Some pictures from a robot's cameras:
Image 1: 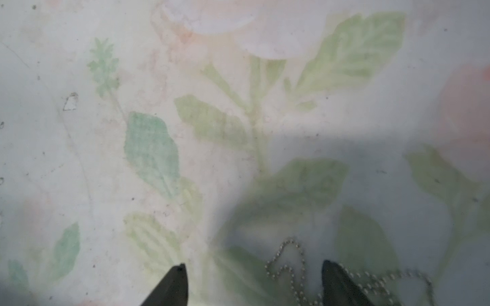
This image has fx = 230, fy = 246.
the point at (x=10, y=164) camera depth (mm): 159
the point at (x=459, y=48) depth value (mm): 97
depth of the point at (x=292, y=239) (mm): 111
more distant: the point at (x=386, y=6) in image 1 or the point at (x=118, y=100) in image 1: point at (x=118, y=100) in image 1
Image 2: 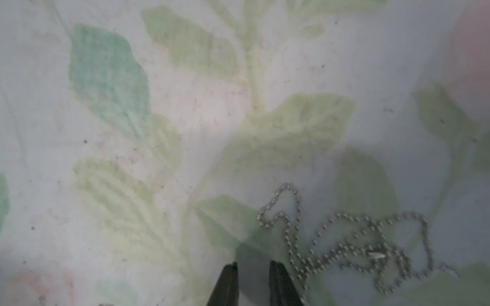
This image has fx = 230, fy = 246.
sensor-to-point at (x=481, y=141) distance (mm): 92
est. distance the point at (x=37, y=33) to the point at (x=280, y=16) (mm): 108
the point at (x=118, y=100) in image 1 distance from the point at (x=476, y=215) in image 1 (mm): 188
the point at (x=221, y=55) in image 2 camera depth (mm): 97
